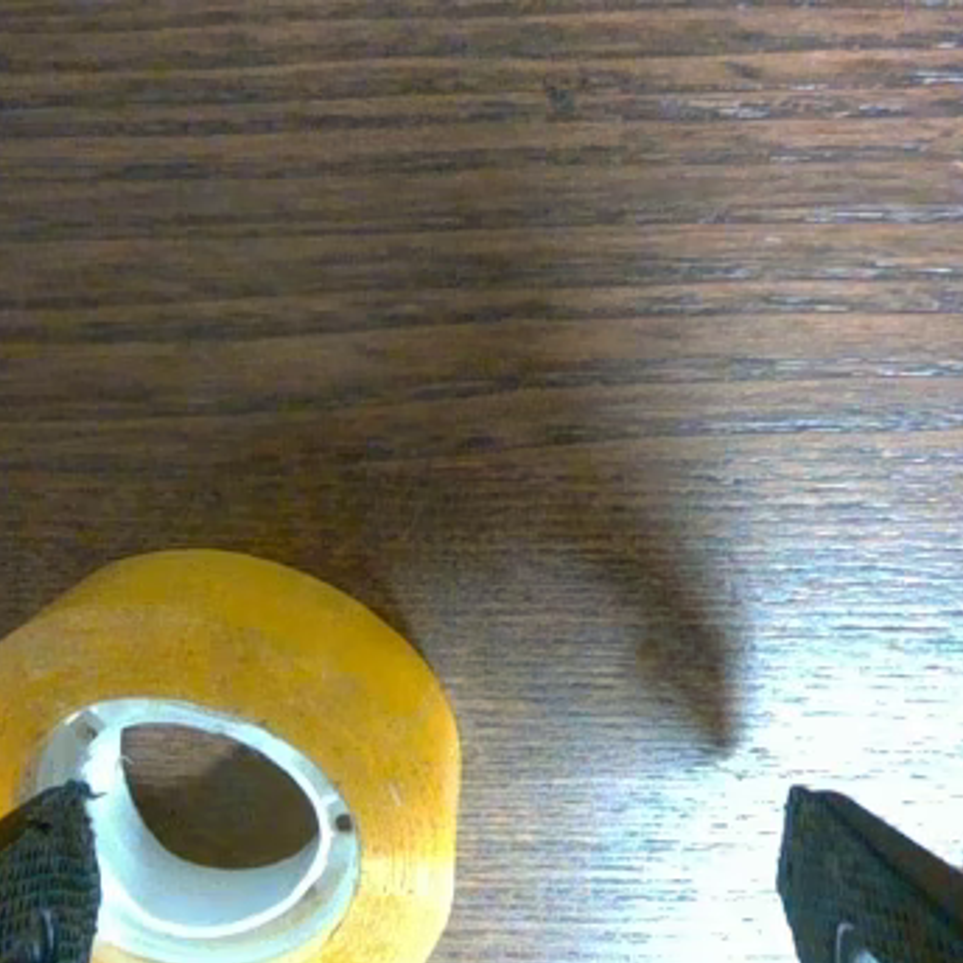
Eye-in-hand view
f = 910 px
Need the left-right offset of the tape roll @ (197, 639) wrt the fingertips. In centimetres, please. Left by 2.5 cm
